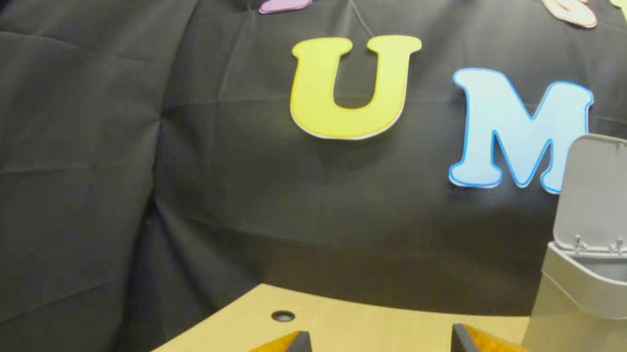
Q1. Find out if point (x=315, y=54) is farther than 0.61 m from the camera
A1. yes

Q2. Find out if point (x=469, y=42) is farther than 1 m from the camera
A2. no

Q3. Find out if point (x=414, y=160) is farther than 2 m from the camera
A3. no

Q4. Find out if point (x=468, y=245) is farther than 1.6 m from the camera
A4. no

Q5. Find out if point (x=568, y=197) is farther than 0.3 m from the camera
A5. yes

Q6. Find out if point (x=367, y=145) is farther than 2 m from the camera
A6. no

